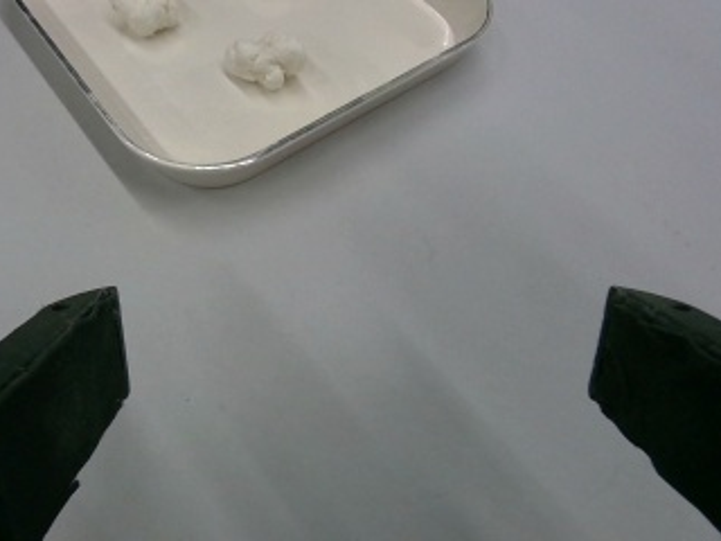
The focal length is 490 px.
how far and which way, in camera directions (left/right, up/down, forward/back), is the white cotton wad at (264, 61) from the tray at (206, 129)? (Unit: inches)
right: 0.8 in, up: 0.9 in, forward: 0.0 in
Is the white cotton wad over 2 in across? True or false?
false
